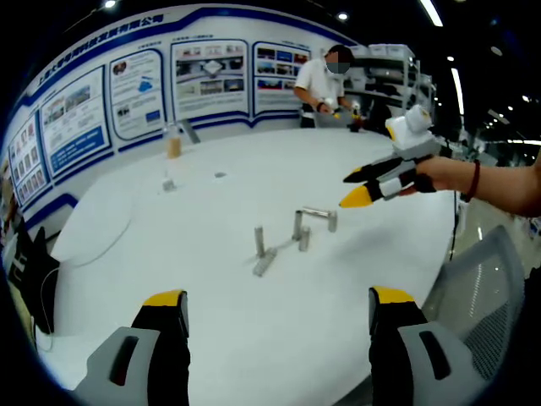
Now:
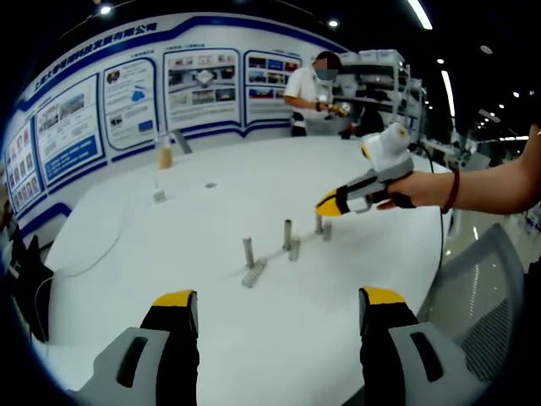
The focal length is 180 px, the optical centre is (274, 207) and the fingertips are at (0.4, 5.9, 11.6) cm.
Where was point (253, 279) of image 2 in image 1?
[263, 268]
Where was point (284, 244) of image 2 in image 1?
[294, 235]
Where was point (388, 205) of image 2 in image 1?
[408, 191]
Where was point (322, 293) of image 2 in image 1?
[331, 284]
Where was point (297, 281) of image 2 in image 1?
[306, 272]
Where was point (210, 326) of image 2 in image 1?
[219, 315]
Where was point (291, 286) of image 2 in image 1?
[300, 276]
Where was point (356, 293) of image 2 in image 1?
[365, 290]
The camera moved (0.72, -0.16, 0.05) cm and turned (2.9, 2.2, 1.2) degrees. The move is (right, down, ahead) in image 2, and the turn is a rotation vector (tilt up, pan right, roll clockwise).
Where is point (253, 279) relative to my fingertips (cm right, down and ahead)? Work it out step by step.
Match in image 1: (263, 268)
Lens distortion: small
With the camera's turn undone = (263, 268) rotated by (-2.9, -2.2, -1.2) degrees = (257, 279)
Shift in x = 257 - 253 = 4 px, too small to triangulate
Depth by eye: about 25.1 cm
Right of the camera: about -3.2 cm
Down from the camera: about 10.7 cm
Offset = (right, down, depth) - fingertips = (-3.2, 10.7, 25.1) - (0.4, 5.9, 11.6) = (-3.6, 4.8, 13.5) cm
Is that point where the fingertips would close? no
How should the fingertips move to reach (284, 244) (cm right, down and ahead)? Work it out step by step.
Match in image 1: (294, 235)
Lens distortion: small
With the camera's turn undone = (294, 235) rotated by (-2.9, -2.2, -1.2) degrees = (288, 244)
Shift in x = 288 - 284 = 4 px, too small to triangulate
Depth by eye: about 30.6 cm
Right of the camera: about 1.7 cm
Down from the camera: about 6.5 cm
Offset = (right, down, depth) - fingertips = (1.7, 6.5, 30.6) - (0.4, 5.9, 11.6) = (1.3, 0.6, 19.0) cm
Is that point where the fingertips would close? no
